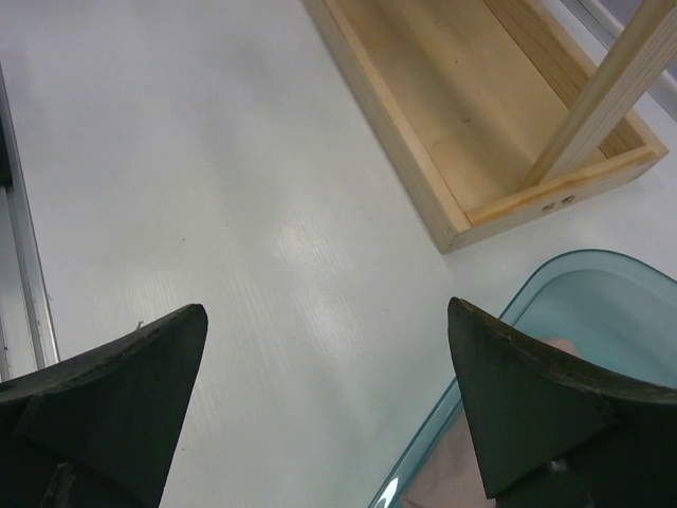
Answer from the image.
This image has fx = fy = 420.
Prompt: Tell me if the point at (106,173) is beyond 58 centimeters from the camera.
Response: No.

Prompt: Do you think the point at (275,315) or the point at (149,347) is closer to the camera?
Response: The point at (149,347), I think.

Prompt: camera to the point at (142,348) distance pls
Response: Maybe 10.1 centimeters.

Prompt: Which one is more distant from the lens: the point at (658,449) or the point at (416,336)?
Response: The more distant is the point at (416,336).

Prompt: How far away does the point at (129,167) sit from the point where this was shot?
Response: I'd say 44.6 centimeters.

